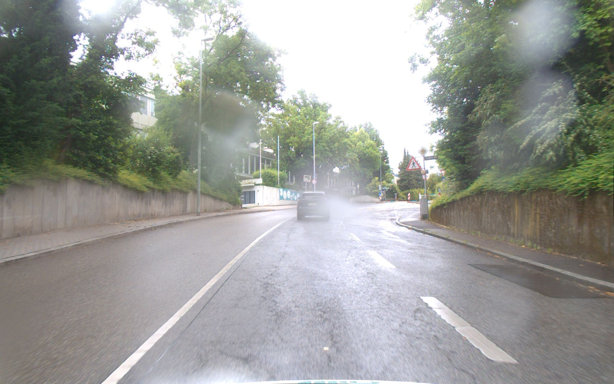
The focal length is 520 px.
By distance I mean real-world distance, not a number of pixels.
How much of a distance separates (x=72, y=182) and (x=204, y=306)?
13362mm

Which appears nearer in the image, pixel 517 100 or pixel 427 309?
pixel 427 309

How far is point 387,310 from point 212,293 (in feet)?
8.91

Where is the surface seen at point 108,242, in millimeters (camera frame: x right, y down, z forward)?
(-5946, 1484, 15104)

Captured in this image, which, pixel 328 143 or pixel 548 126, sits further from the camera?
pixel 328 143

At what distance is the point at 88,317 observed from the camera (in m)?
6.29

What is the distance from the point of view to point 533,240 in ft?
46.1

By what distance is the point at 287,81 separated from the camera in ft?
123

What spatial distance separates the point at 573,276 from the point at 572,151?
3689 millimetres

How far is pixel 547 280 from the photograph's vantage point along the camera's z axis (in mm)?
9280

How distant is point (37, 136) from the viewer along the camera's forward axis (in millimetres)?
15521

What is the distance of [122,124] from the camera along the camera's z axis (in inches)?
865

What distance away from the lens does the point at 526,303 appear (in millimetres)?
7341

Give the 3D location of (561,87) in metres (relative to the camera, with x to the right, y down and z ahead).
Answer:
(5.77, -2.22, 11.95)

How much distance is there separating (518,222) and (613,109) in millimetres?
5026

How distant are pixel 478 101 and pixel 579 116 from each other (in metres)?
7.69

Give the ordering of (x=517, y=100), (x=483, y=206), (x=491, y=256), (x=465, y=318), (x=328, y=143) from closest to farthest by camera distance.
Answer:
(x=465, y=318)
(x=491, y=256)
(x=517, y=100)
(x=483, y=206)
(x=328, y=143)

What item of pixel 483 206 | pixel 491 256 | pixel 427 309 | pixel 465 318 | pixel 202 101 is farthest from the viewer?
pixel 202 101

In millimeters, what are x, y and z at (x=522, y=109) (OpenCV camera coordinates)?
(5779, -2081, 14219)

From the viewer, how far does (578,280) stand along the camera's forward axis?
372 inches

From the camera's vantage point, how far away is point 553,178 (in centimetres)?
1295

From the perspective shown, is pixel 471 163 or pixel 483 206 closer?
pixel 483 206

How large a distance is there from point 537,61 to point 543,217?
4.13 meters
